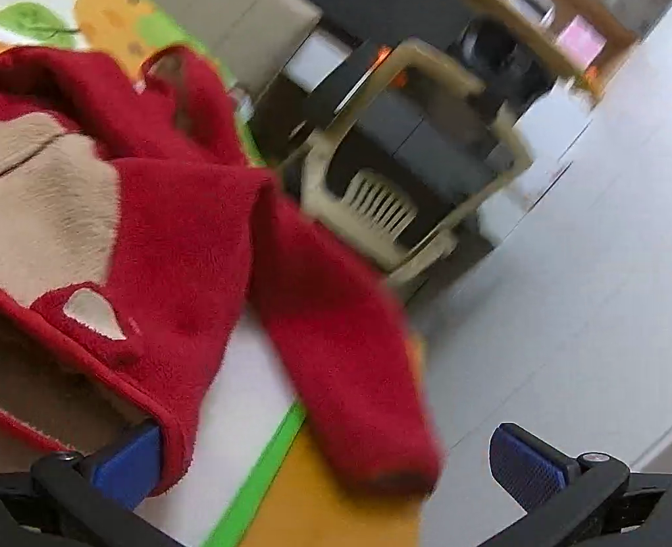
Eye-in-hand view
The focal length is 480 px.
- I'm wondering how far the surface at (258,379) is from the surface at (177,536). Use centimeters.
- 13.6 cm
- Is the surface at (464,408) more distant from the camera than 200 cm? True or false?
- False
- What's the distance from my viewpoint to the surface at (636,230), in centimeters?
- 90.8 cm
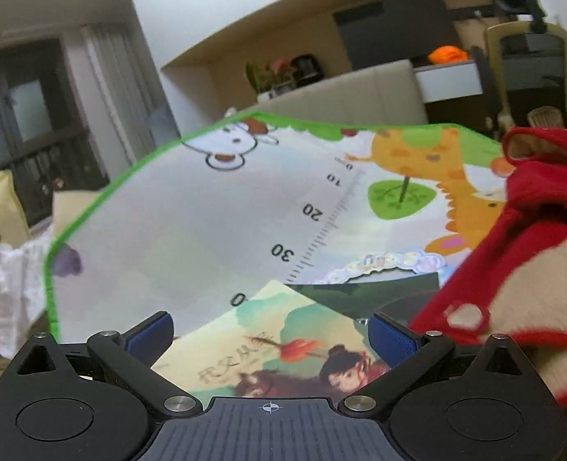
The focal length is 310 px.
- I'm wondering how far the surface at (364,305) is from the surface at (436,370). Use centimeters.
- 23.5 cm
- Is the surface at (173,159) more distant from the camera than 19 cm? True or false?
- True
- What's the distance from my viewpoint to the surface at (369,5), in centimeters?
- 143.6 cm
